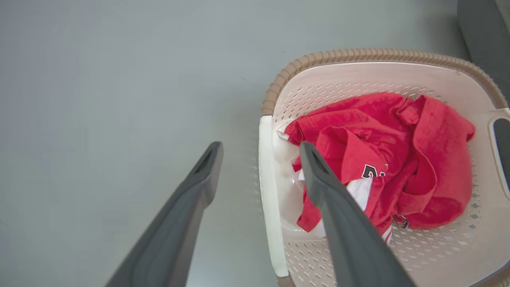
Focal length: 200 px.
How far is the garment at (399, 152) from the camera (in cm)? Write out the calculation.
Actual size ~ 17.9 cm
Edges: (347, 99), (460, 214)
Size in the image = sqrt((460 - 347)**2 + (214 - 99)**2) = 161 px
Distance from the camera = focal length * actual size / size in the image = 200 * 17.9 / 161 = 22.2 cm
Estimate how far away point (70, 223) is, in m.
0.242
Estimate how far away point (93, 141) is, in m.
0.262
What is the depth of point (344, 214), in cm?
6.7
